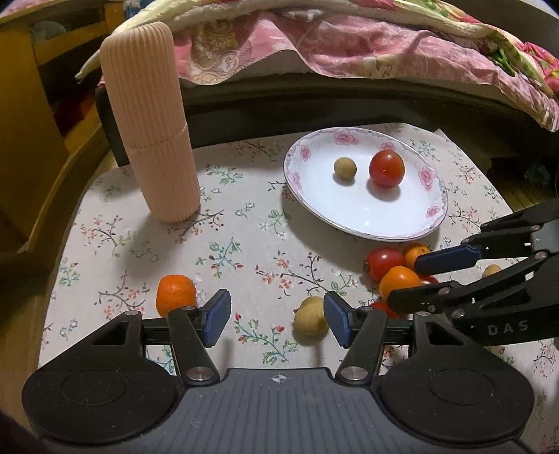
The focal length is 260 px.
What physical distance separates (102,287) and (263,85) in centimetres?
30.4

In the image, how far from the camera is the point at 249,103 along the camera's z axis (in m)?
0.30

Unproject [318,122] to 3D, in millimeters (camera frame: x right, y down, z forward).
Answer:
(57, -162, 344)

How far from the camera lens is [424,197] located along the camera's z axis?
26.2 cm

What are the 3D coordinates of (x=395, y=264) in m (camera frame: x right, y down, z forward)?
(0.096, 0.023, 0.200)

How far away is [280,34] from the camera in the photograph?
232mm

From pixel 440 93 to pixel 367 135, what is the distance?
235 mm

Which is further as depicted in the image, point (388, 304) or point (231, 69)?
point (231, 69)

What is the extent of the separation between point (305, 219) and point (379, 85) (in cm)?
26.4

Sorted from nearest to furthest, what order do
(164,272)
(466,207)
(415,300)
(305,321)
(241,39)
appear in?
(415,300) → (305,321) → (164,272) → (241,39) → (466,207)

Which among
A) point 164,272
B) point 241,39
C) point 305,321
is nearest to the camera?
point 305,321

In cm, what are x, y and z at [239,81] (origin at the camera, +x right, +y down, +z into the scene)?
(-5.2, -20.1, 29.5)

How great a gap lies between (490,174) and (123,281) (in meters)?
1.13

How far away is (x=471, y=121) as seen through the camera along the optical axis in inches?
16.69

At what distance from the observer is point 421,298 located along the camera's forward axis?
144mm

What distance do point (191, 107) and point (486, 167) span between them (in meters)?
0.97

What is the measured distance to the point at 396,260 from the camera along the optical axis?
0.659 ft

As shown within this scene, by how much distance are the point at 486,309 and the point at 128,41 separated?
10.13 inches

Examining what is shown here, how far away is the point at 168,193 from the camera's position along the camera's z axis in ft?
0.72

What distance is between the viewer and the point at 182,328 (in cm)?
8.2

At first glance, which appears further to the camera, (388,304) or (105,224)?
(105,224)

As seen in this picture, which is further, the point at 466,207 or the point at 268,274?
the point at 466,207

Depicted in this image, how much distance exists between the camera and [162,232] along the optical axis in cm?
24.5
